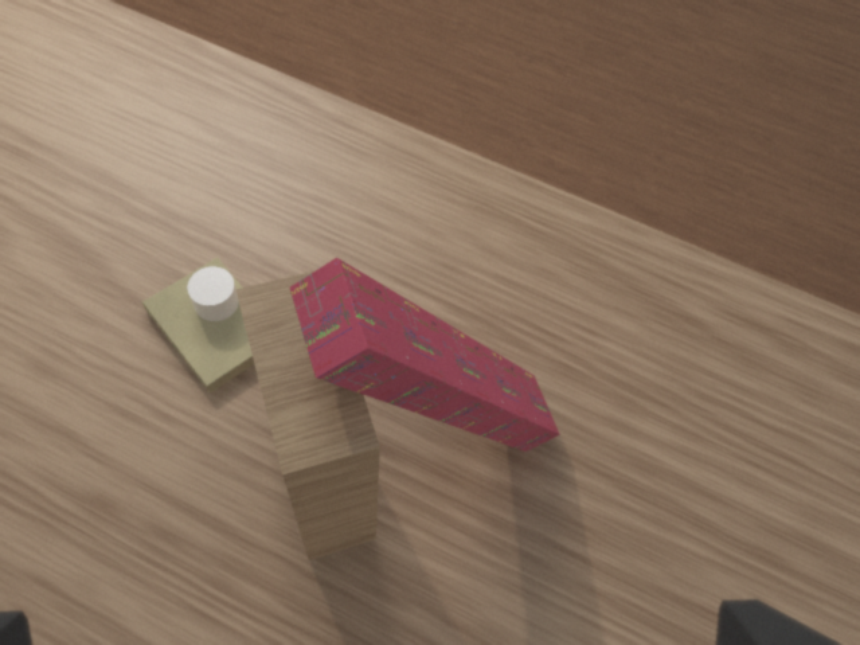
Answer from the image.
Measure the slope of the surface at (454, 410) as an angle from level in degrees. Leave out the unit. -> 90
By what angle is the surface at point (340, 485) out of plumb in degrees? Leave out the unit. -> 0
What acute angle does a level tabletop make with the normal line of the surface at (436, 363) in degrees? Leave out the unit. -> 34
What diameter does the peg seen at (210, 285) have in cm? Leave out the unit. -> 3
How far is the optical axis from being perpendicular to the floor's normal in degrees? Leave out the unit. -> 61
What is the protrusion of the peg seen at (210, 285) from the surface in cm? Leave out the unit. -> 2
